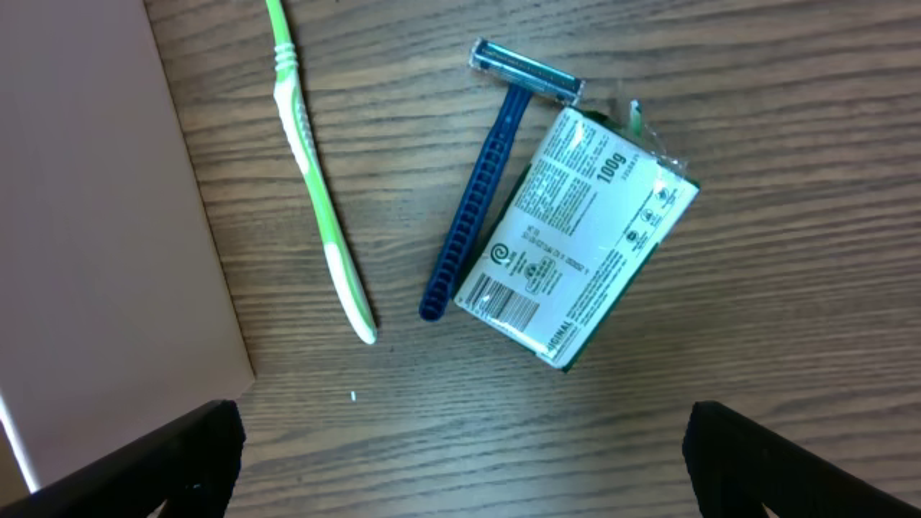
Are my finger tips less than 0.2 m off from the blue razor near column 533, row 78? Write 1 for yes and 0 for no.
1
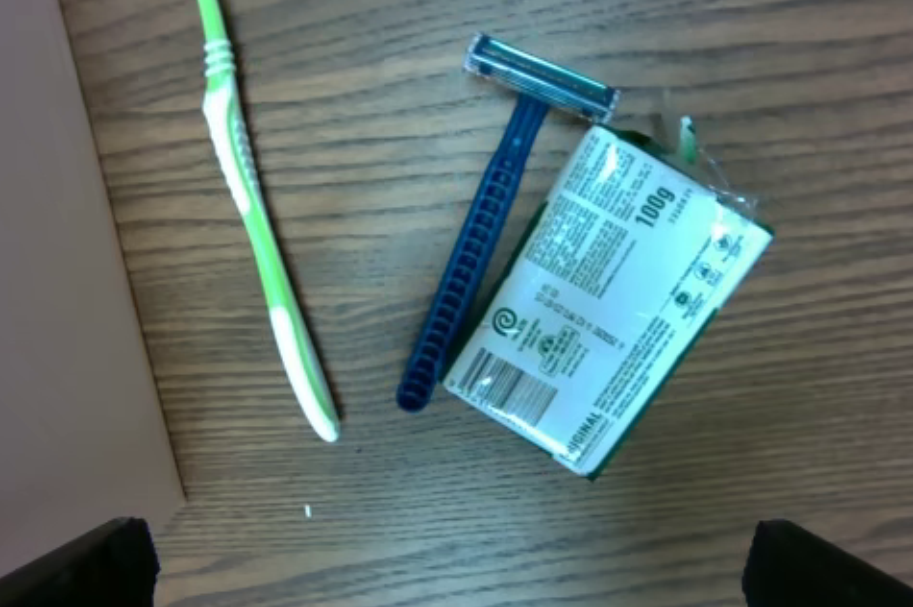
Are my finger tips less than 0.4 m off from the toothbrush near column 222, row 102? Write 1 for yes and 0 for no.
1
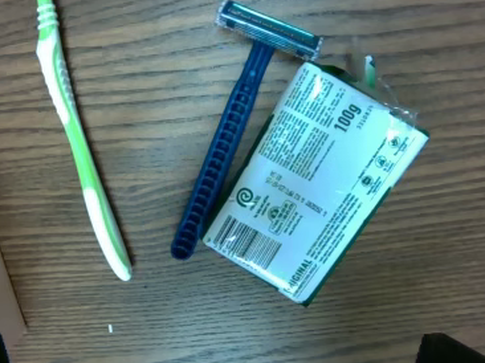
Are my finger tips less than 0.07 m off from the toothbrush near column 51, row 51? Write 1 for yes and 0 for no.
0
